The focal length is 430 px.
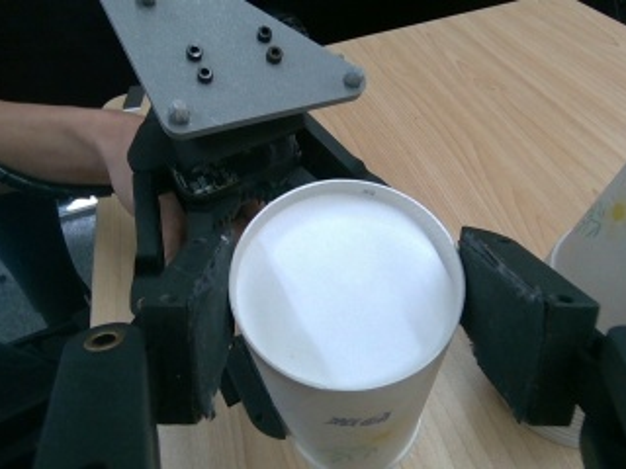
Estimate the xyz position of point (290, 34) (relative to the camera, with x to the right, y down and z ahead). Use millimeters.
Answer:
(-7, -63, 134)

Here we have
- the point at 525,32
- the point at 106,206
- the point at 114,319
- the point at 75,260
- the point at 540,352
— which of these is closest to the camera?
the point at 540,352

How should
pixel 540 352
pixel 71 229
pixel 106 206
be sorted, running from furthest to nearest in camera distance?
pixel 71 229 → pixel 106 206 → pixel 540 352

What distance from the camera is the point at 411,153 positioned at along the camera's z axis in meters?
0.38

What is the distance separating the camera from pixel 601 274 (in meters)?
0.15

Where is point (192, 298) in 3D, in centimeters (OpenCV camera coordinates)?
(-2.0, 1.0, 7.0)

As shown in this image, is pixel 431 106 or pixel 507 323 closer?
pixel 507 323

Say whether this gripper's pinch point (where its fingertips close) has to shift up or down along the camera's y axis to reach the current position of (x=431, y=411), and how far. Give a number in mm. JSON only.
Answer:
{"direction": "down", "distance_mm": 92}

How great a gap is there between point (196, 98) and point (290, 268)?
0.07 metres

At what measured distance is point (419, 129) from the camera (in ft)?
1.31

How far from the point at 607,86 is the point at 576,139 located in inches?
3.78

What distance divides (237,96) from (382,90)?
1.154 feet

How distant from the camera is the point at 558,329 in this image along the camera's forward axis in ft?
0.22

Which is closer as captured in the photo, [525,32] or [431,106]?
[431,106]

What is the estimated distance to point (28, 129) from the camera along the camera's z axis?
0.23 m

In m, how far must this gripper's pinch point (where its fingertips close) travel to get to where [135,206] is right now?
0.09

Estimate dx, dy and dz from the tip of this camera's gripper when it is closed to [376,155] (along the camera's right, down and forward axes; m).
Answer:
(0.049, -0.077, 0.268)

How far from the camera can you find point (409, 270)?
90 mm

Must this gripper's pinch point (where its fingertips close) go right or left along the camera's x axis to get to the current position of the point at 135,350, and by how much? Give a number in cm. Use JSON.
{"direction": "left", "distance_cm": 3.4}

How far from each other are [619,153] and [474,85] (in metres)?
0.15

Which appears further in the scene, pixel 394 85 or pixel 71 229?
pixel 71 229

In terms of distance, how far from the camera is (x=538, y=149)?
1.205 feet

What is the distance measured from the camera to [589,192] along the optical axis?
1.084ft

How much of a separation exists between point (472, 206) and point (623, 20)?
4.446 ft

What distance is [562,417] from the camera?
75mm

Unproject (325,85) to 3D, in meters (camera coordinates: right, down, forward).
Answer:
(0.004, -0.047, 0.133)
